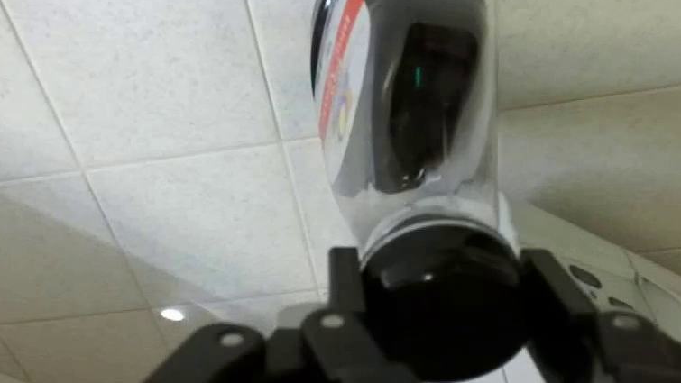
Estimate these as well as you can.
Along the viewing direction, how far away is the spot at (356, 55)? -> 212 millimetres
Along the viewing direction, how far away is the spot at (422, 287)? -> 149 millimetres
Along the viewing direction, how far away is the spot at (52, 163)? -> 345 millimetres
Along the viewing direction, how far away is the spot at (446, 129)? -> 198 millimetres
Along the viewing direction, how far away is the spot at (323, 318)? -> 125 millimetres
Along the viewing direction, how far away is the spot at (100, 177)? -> 351 millimetres
